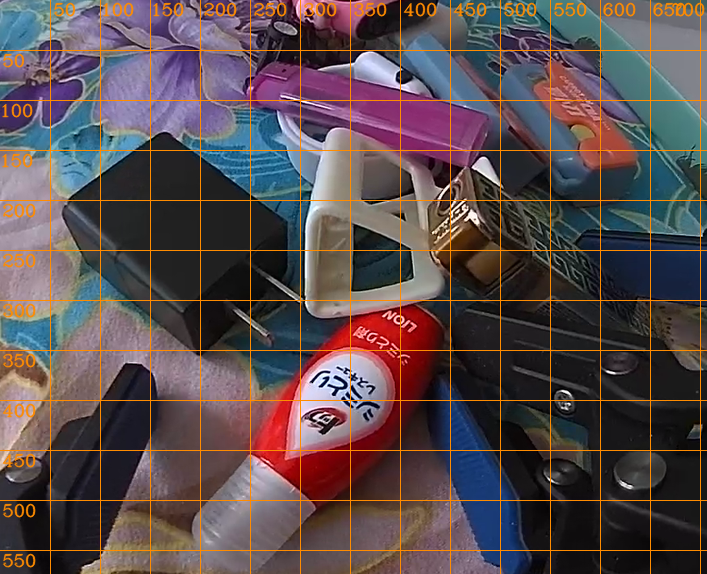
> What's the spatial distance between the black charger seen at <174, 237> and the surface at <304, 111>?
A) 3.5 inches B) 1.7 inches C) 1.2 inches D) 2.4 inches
D) 2.4 inches
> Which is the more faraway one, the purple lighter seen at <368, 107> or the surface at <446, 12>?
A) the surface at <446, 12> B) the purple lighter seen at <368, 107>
A) the surface at <446, 12>
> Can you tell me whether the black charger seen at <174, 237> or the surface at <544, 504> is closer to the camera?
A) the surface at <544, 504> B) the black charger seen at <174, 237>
A) the surface at <544, 504>
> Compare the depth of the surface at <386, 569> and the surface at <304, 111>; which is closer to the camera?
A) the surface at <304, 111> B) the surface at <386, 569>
B) the surface at <386, 569>
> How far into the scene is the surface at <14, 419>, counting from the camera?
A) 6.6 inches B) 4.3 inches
B) 4.3 inches
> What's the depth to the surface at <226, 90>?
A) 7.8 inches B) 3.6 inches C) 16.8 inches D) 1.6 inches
A) 7.8 inches
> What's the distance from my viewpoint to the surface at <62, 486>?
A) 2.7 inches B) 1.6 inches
A) 2.7 inches
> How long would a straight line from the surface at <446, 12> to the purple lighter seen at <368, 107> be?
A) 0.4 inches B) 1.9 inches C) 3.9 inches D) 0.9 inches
C) 3.9 inches
